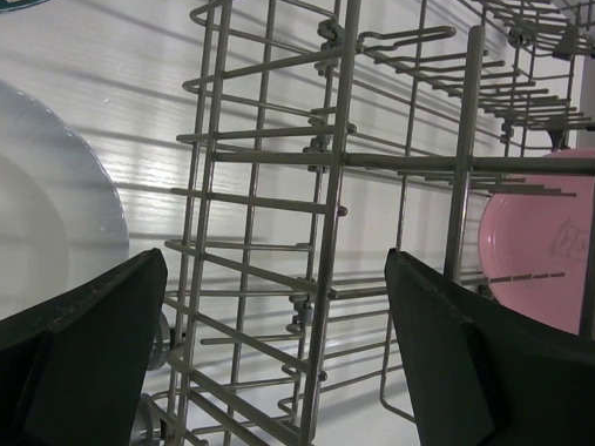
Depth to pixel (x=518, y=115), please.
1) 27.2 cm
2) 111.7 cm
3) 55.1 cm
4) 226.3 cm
3
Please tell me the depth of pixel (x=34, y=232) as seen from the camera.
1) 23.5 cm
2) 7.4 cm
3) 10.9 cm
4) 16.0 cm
1
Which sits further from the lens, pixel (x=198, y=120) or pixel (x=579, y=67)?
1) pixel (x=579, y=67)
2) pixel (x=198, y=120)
1
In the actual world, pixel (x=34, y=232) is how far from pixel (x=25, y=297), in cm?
3.4 cm
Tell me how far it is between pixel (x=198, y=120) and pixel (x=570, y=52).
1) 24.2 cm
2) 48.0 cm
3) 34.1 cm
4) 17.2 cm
2
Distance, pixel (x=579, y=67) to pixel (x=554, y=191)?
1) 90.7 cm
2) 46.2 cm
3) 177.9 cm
2
